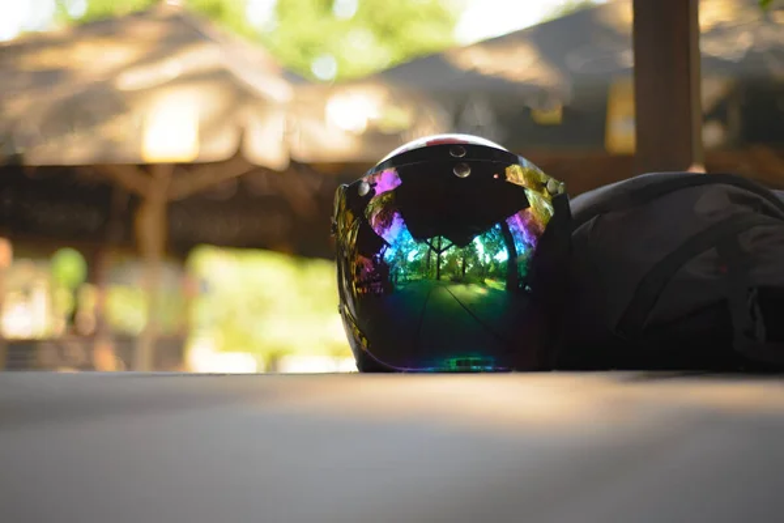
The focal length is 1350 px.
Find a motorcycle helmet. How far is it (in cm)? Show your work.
Pixel: (452, 260)
Opposite edges: (403, 370), (499, 145)
Apparent size = √((499 - 403)² + (370 - 145)²) = 245 px
Real size ≈ 25.0 cm
Distance = focal length × real size / apparent size = 1350 × 25.0 / 245 = 137.8 cm
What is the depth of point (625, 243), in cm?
140.4
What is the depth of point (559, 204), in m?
1.407
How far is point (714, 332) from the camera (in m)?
1.365
